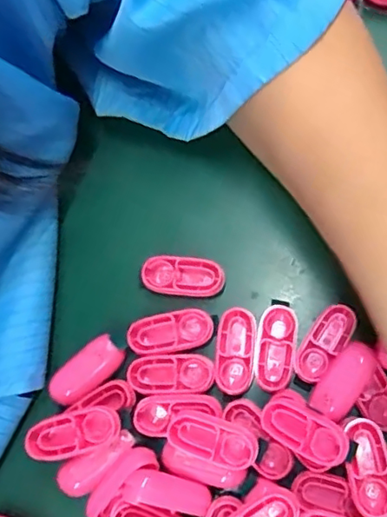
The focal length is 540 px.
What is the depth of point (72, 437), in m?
0.20
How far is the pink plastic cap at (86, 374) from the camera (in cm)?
21.9
